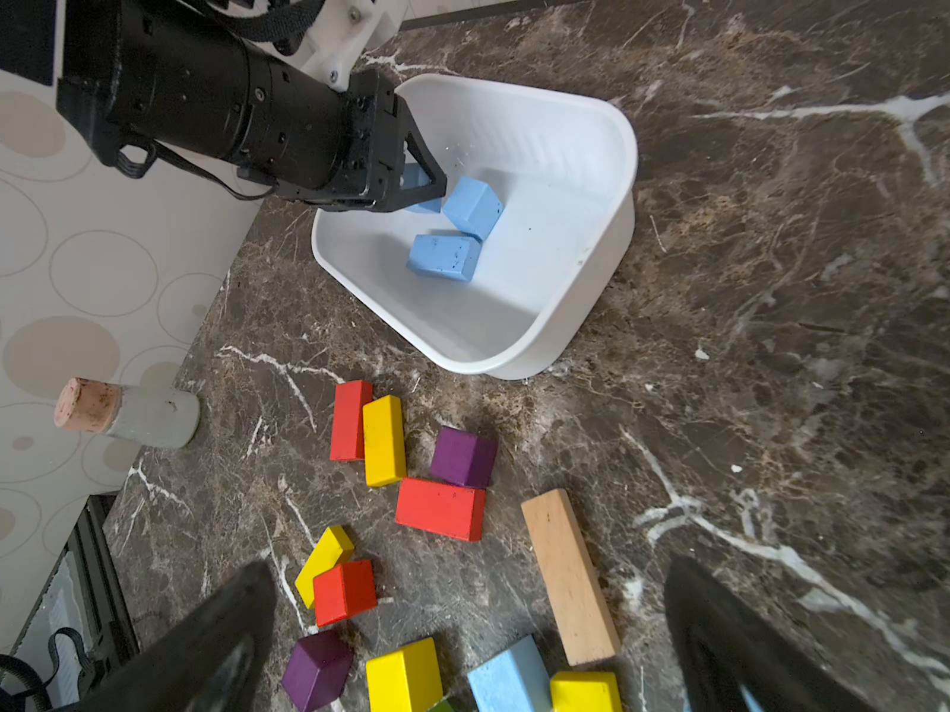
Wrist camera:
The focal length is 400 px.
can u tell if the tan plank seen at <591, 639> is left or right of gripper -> right
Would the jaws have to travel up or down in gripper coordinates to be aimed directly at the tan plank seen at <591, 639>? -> down
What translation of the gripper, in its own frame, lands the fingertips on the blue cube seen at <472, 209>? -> right 0.1 centimeters / up 4.5 centimeters / forward 24.5 centimeters
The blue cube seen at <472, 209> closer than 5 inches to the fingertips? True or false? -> false
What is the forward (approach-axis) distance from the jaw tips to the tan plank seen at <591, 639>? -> 5.5 centimeters
